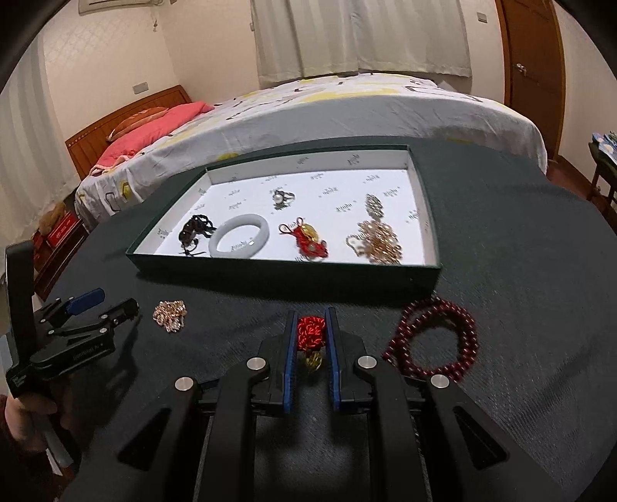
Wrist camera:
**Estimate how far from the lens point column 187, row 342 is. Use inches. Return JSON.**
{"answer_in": 6.6}

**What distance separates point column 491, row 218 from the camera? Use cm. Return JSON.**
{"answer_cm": 19.5}

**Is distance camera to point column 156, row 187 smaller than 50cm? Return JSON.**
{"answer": false}

